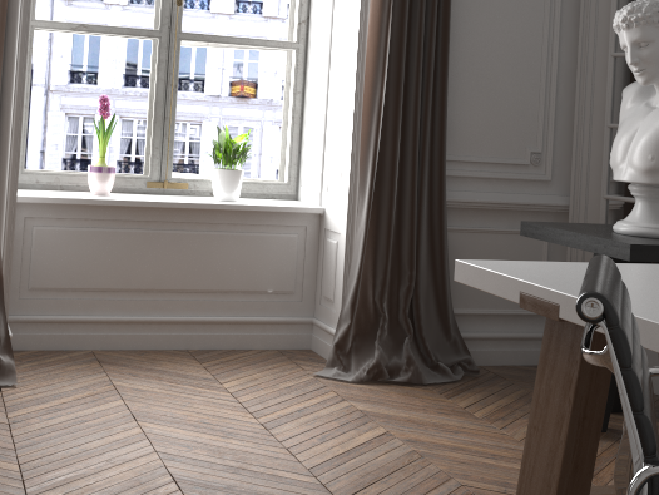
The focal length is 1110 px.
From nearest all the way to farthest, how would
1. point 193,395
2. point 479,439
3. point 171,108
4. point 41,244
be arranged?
1. point 479,439
2. point 193,395
3. point 41,244
4. point 171,108

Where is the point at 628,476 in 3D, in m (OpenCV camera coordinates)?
(0.47, 0.36, 1.85)

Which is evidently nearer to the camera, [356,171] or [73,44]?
[356,171]

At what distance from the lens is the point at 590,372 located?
8.91ft

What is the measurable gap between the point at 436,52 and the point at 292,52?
0.99 m

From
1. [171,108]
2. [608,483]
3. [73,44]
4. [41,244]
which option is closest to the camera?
[608,483]

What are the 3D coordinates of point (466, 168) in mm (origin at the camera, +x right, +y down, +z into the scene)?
(652, -377, 5299)

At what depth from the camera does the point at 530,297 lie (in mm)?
2752

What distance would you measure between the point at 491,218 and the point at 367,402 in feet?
4.18

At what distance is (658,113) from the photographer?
423 centimetres

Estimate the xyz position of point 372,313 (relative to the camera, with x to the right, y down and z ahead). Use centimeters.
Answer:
(19, 29, 505)

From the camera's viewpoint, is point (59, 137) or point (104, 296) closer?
point (104, 296)

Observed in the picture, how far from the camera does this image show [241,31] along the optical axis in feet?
27.4

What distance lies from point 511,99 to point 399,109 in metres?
0.68

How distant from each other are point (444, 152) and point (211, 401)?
5.17 feet

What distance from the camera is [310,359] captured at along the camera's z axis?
5.29 metres

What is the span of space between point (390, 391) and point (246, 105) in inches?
162

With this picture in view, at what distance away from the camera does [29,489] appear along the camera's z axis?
329 centimetres

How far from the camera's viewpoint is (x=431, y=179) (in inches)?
202

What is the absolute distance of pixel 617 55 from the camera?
16.9 feet

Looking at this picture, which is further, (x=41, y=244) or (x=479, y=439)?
(x=41, y=244)

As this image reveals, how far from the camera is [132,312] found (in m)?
5.19

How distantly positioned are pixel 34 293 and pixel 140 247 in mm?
517
